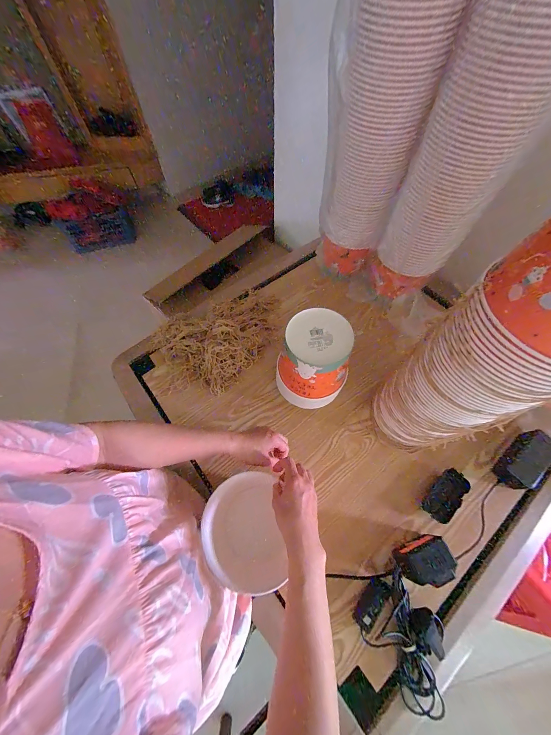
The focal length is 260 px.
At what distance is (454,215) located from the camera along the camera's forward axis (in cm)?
52.2

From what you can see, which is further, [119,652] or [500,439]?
[500,439]

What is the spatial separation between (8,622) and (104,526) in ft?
0.303

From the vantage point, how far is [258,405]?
0.636m

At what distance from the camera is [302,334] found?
501mm

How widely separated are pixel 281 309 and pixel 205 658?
70.2cm

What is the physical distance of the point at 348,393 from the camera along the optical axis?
650 mm

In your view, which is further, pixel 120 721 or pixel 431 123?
pixel 431 123

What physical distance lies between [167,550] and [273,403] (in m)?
0.374

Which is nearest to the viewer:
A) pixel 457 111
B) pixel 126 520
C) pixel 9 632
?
pixel 9 632

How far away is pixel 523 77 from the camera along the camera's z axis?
35.8 centimetres

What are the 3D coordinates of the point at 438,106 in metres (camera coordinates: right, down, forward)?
(0.259, -0.413, 0.417)

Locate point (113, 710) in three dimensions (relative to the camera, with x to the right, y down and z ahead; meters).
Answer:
(-0.111, 0.234, 0.179)

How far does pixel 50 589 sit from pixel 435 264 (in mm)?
795

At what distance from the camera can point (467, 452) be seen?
58.2 centimetres

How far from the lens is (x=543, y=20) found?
31.5cm

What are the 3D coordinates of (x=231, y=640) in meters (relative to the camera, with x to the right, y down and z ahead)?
(-0.066, 0.407, 0.393)

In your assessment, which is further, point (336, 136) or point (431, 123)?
point (336, 136)

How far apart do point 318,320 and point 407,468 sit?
37.8cm

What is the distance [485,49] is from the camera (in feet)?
1.145

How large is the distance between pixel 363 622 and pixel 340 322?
1.713 feet

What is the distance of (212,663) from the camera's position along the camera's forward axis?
1.115ft

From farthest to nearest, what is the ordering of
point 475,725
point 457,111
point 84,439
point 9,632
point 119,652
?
point 475,725 > point 457,111 > point 84,439 > point 119,652 > point 9,632
